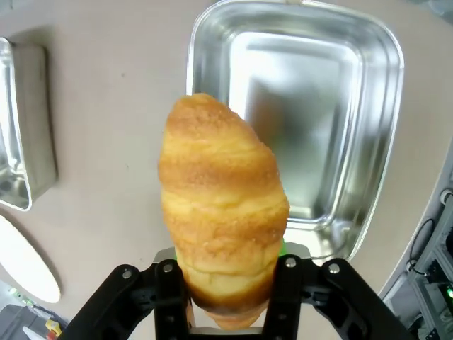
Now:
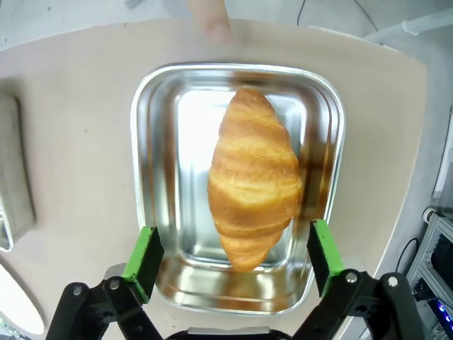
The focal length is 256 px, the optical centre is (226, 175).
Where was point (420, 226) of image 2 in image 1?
[437, 207]
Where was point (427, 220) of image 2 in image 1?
[444, 202]
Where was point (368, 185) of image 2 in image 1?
[414, 143]
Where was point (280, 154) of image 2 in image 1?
moved
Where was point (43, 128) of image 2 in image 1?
[73, 75]
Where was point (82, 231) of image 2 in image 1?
[111, 186]
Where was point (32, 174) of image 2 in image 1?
[57, 126]
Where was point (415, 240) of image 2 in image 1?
[431, 221]
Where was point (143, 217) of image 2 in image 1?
hidden
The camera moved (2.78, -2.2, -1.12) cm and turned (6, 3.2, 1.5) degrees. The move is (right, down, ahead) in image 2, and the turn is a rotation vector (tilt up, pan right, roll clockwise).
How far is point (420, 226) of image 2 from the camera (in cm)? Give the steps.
In image 1: (437, 207)
Lens distortion: too large to triangulate
Depth by eye ≈ 111.2 cm
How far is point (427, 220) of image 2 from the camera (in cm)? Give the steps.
In image 1: (444, 202)
Lens distortion: too large to triangulate
Depth by eye ≈ 106.6 cm
